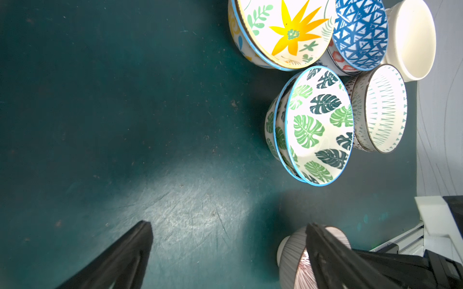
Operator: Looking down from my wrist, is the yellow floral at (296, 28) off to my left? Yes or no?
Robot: No.
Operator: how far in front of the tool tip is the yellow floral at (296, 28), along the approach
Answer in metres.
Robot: Roughly 0.170 metres.
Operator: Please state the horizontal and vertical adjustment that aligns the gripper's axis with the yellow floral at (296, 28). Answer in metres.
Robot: 0.081 metres to the right, 0.113 metres up.
